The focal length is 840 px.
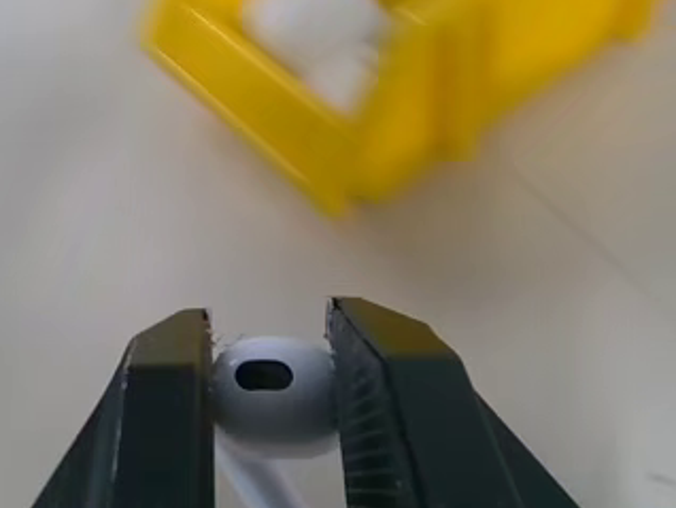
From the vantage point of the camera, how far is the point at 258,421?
92mm

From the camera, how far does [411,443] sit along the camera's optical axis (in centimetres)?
6.8

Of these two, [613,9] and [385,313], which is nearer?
[385,313]

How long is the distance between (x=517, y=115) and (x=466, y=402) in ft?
0.834

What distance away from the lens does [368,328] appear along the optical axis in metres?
0.084

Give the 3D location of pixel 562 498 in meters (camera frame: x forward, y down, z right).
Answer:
(0.068, 0.019, 0.017)

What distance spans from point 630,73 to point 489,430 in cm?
28.1

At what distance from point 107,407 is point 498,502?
0.108ft

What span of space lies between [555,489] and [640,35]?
0.977ft

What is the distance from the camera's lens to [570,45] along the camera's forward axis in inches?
12.14

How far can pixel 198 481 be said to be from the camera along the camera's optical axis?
0.209 feet

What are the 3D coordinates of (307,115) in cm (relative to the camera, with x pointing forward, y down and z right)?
(27.0, -4.4, -1.0)

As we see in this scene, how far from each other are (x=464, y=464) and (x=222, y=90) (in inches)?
9.59

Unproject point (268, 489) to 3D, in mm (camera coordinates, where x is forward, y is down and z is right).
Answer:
(108, 30, -9)

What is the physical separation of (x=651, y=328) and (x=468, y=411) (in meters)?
0.206

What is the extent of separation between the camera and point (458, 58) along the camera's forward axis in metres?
0.262

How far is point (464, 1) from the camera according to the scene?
0.247m

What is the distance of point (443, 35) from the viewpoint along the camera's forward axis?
0.821ft

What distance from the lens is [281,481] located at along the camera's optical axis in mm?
109
